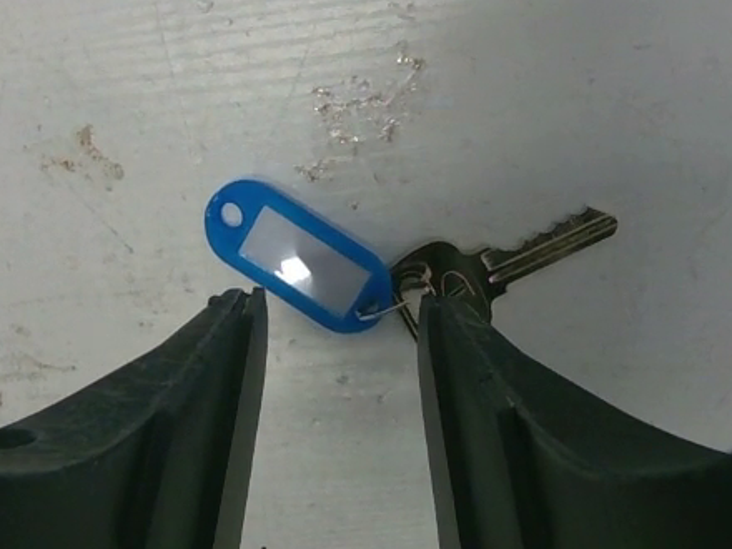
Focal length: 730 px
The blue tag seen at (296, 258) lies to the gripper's left.
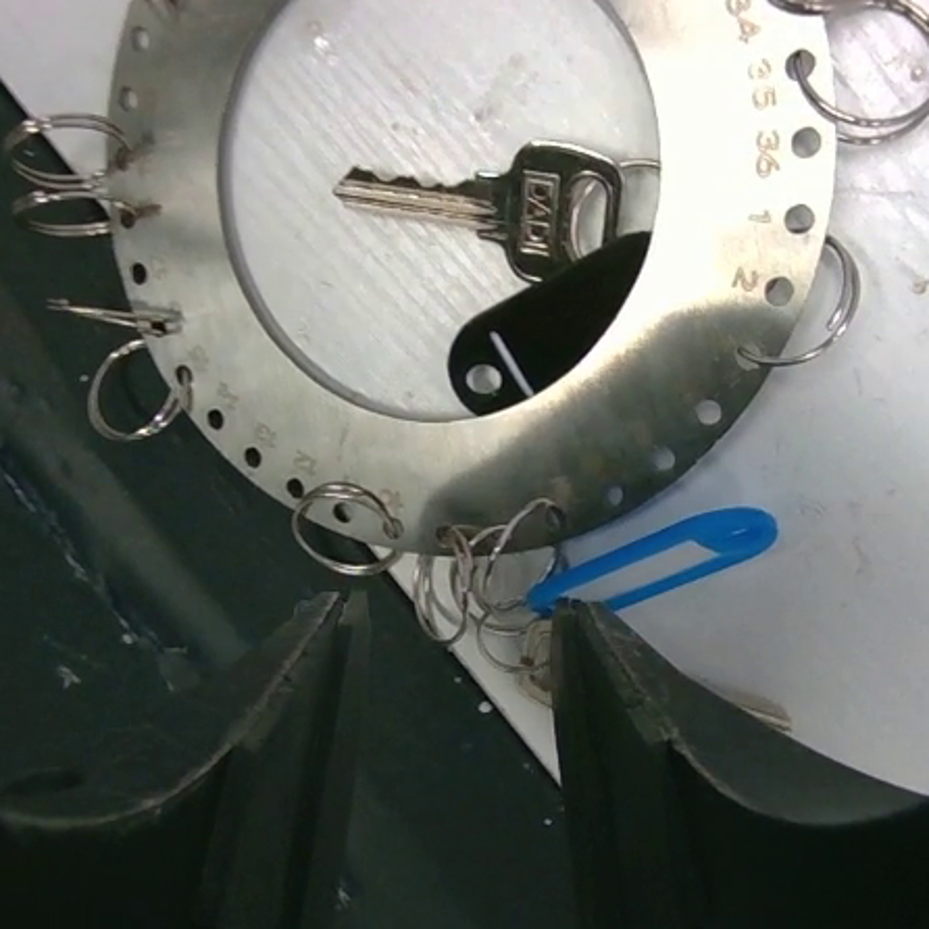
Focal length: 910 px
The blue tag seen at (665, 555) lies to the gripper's right.
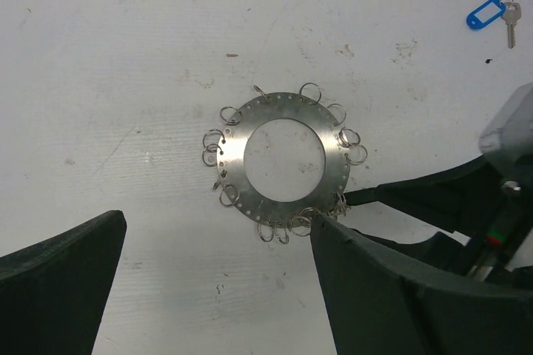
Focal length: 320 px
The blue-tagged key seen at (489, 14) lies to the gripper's right.
